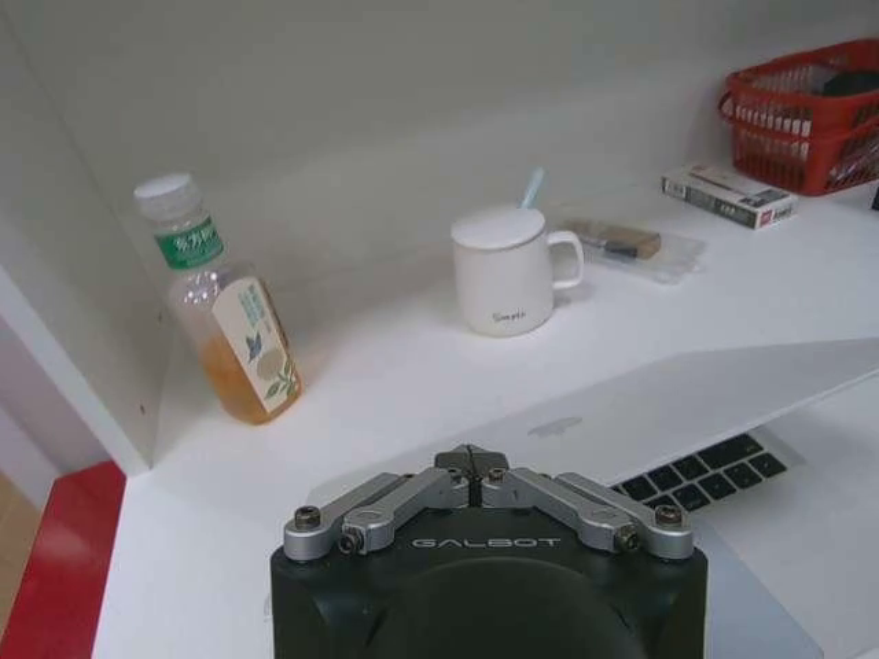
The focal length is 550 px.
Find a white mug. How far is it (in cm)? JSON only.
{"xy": [506, 268], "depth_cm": 43.9}
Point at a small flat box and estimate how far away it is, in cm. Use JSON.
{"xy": [728, 194], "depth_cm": 57.9}
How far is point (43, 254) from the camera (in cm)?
35.3
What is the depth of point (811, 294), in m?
0.457
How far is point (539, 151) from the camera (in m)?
0.616
